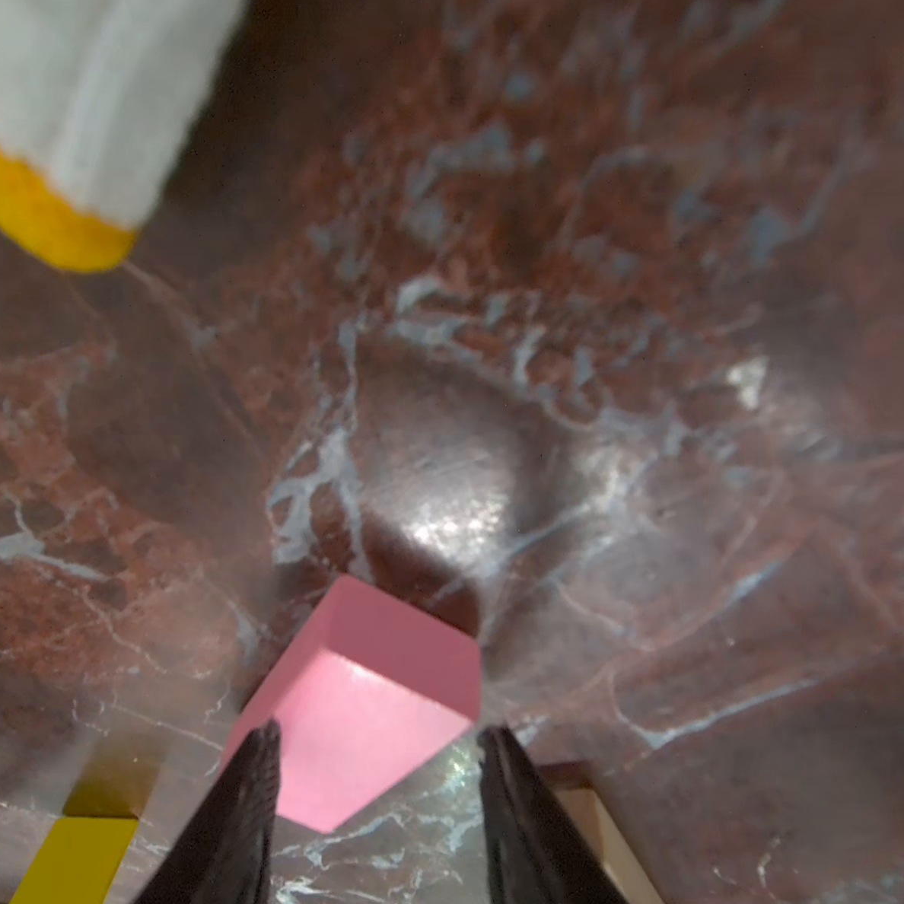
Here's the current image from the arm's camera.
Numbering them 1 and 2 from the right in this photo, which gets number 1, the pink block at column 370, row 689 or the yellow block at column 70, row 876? the pink block
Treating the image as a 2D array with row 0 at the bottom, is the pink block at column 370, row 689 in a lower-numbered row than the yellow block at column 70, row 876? no
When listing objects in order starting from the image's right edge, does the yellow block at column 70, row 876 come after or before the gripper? after
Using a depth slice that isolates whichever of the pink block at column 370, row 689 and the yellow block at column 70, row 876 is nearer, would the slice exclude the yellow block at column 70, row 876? yes
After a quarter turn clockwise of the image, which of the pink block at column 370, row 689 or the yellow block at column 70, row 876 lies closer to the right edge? the pink block
